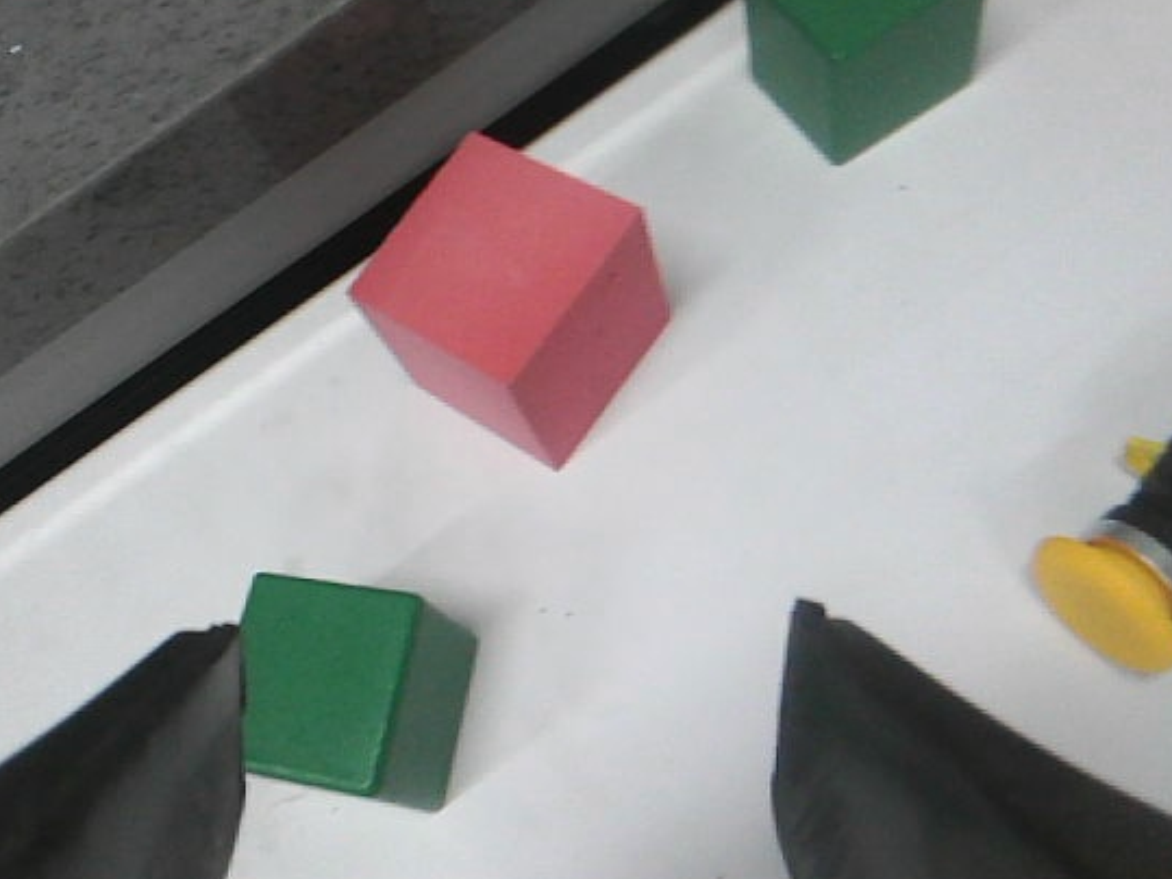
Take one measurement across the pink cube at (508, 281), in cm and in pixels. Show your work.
True size ~ 8.0 cm
Endpoints: (409, 210), (629, 369)
Size in pixels = sqrt((629 - 409)**2 + (369 - 210)**2) = 271 px
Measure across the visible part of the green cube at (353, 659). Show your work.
True size ~ 4.8 cm
Endpoints: (327, 786), (368, 588)
Size in pixels = sqrt((368 - 327)**2 + (786 - 588)**2) = 202 px
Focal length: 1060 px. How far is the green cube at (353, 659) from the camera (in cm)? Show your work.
Distance from the camera = focal length * true size / size in pixels = 1060 * 4.8 / 202 = 25.2 cm
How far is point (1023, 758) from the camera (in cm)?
8.3
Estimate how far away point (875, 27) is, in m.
0.292
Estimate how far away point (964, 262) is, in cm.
31.1
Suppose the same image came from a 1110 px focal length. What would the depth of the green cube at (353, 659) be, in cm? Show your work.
Distance from the camera = focal length * true size / size in pixels = 1110 * 4.8 / 202 = 26.4 cm
